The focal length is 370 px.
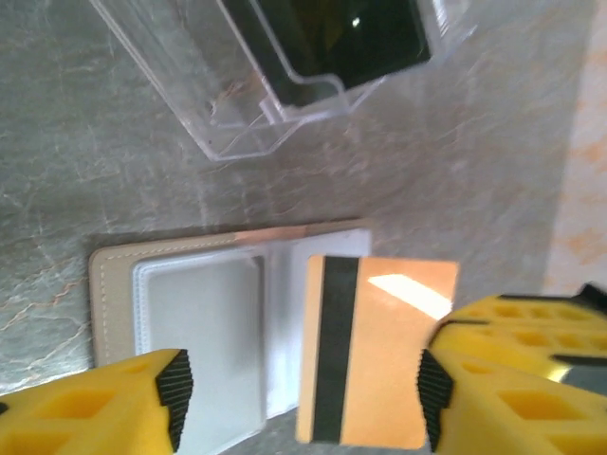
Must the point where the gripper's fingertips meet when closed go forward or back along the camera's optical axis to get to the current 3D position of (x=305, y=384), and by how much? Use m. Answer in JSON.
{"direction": "forward", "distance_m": 0.053}

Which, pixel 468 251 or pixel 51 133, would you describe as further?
pixel 468 251

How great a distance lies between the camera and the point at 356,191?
0.222 metres

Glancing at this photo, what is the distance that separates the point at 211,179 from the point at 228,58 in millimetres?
50

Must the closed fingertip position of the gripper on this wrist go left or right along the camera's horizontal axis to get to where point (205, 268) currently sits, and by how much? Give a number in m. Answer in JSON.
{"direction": "left", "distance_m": 0.039}

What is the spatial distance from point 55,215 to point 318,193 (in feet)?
0.397

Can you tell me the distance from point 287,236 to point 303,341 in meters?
0.060

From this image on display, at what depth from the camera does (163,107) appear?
137 millimetres

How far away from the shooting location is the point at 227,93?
0.505ft

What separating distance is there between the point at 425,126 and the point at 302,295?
155 mm

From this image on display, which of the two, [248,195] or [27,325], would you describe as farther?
[248,195]

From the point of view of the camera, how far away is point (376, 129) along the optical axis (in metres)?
0.225

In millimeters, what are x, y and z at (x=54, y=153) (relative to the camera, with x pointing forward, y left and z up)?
(117, 77, 24)

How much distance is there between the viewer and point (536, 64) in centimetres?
39.5

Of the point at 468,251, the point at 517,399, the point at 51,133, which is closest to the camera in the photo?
the point at 517,399

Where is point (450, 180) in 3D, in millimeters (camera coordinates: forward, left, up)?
(303, -124, 39)

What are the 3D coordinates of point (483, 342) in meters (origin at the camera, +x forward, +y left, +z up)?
(0.127, -0.063, -0.039)

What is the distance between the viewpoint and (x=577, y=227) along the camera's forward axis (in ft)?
1.869

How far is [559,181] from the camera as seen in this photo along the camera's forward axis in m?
0.534

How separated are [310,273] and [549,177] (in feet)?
1.645

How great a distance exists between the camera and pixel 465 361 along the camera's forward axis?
0.267 feet

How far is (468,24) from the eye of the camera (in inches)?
11.04

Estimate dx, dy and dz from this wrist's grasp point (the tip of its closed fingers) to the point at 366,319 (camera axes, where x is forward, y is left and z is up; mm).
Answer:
(45, -24, 1)

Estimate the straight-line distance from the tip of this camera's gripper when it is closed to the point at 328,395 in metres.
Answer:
0.063

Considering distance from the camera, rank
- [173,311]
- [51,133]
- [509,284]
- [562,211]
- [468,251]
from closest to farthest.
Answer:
[51,133] → [173,311] → [468,251] → [509,284] → [562,211]

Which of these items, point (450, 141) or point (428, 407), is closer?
point (428, 407)

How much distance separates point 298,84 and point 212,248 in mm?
74
